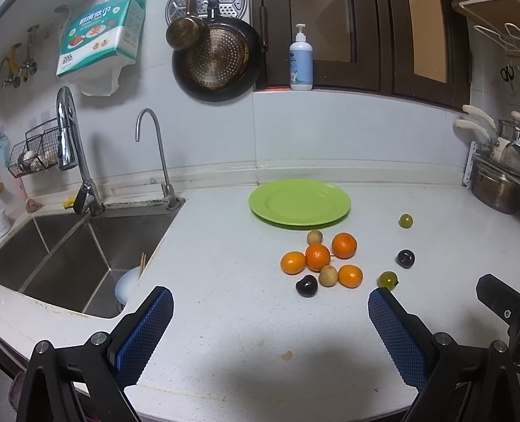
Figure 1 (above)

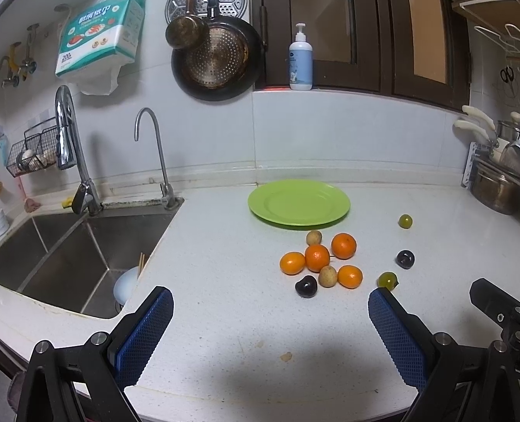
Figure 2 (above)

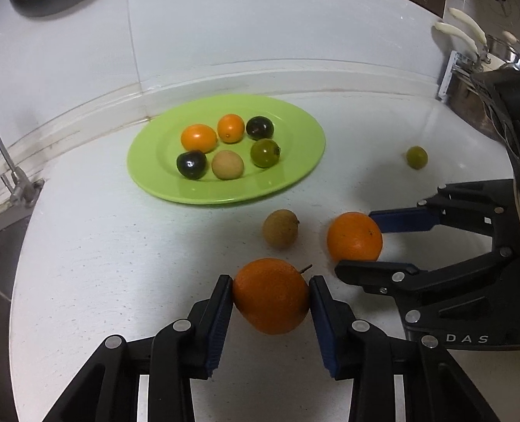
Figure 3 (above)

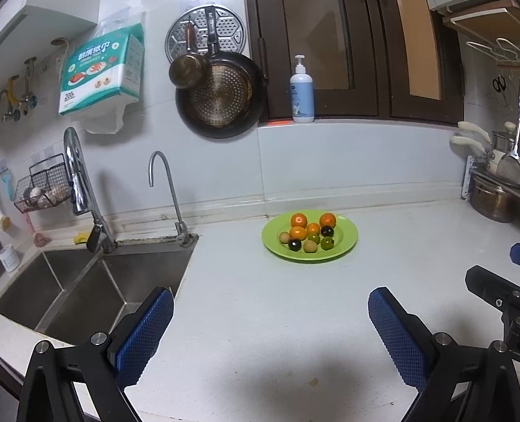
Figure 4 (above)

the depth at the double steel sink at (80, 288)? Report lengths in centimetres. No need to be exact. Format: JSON {"estimate_cm": 49}
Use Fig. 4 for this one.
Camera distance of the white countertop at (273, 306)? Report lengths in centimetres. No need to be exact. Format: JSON {"estimate_cm": 36}
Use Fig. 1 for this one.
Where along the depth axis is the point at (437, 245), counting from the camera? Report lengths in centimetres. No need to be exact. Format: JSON {"estimate_cm": 35}
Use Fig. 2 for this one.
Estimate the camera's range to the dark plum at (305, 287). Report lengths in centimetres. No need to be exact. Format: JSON {"estimate_cm": 28}
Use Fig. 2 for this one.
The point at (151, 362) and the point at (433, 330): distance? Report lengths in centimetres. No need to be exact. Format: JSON {"estimate_cm": 34}
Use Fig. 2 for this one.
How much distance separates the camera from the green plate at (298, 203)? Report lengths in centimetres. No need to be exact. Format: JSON {"estimate_cm": 52}
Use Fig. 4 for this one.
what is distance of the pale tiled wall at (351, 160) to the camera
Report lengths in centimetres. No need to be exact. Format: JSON {"estimate_cm": 61}
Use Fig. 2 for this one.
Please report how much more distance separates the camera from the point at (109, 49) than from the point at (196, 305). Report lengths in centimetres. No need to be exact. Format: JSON {"estimate_cm": 7}
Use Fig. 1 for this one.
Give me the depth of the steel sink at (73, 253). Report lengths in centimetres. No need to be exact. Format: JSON {"estimate_cm": 51}
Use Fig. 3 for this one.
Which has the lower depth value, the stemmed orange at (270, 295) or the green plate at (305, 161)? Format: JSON {"estimate": "stemmed orange"}
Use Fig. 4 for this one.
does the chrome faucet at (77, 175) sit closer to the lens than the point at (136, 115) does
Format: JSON {"estimate": true}
